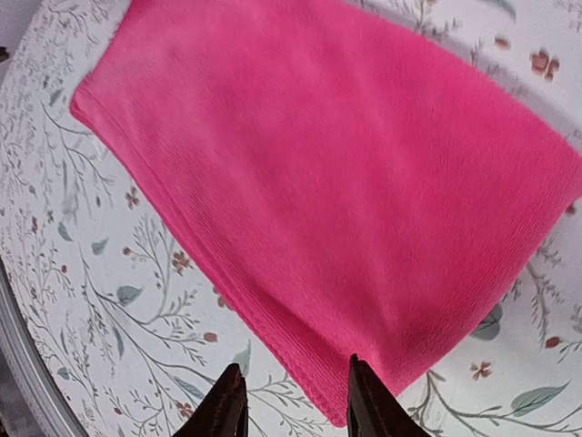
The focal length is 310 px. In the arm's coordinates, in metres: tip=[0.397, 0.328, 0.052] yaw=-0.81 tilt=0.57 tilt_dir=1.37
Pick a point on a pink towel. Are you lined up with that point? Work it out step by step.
Pink towel: at (362, 193)
Spot straight below the gripper: (325, 338)
Offset right in the image ≈ 0.017 m
Offset up in the image ≈ 0.061 m
Image right, in the arm's axes = (cos(yaw), sin(yaw)) = (cos(-0.81), sin(-0.81)) = (0.689, -0.724)
Image up, in the arm's axes = (-sin(yaw), cos(yaw)) = (0.724, 0.689)
Move = offset right × image right + offset up × image up = 0.017 × (0.689, -0.724) + 0.061 × (0.724, 0.689) = (0.056, 0.030) m
Goal = tip + move = (0.397, 0.328) + (0.056, 0.030) = (0.453, 0.358) m
Length of the move = √(0.056² + 0.030²) = 0.064 m
Lined up (within 0.02 m)? 0.064 ≥ 0.02, so no
